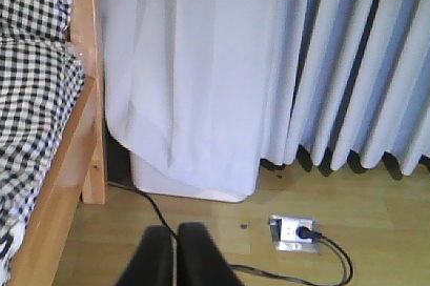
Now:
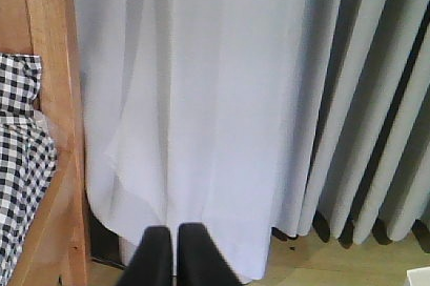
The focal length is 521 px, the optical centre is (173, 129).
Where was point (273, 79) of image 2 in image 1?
[260, 16]
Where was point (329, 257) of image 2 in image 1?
[311, 182]
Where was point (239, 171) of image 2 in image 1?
[232, 98]
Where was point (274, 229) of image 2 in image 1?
[263, 160]
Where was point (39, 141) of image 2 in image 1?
[71, 61]
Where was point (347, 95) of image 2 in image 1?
[323, 35]
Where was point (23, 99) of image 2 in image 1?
[57, 28]
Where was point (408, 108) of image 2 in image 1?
[374, 46]
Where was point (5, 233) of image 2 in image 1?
[54, 115]
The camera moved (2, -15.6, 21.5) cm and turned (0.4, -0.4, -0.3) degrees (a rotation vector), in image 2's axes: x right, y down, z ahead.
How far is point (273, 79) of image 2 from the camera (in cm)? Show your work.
In image 1: (260, 16)
Lens distortion: small
With the camera's turn undone = (260, 16) rotated by (-0.4, 0.4, 0.3) degrees = (264, 20)
Disparity in y = 20 - 79 = -59 px
Pixels from centre = 20 - 129 = -109 px
Depth = (focal length * move down - pixels from centre * move ahead) / disparity = (521 * (-15.6) - (-109) * 21.5) / (-59) = (-8127.6 - (-2343.5)) / (-59) = -5784.1 / (-59) = 98.0 cm
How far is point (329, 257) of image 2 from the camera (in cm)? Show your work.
In image 1: (311, 182)
Lens distortion: small
With the camera's turn undone = (311, 182) rotated by (-0.4, 0.4, 0.3) degrees = (315, 187)
Disparity in y = 187 - 257 = -70 px
Pixels from centre = 187 - 129 = 58 px
Depth = (focal length * move down - pixels from centre * move ahead) / disparity = (521 * (-15.6) - 58 * 21.5) / (-70) = (-8127.6 - 1247) / (-70) = -9374.6 / (-70) = 133.9 cm
